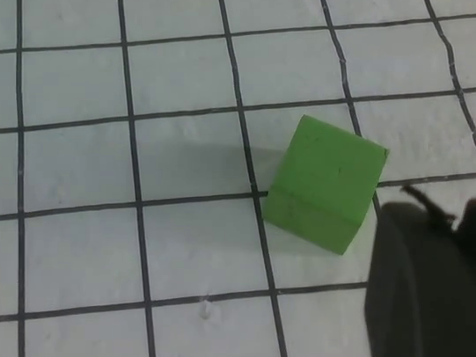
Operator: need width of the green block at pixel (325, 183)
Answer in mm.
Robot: I'd say 35 mm.
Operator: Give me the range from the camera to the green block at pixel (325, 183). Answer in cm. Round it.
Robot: Close to 29 cm.
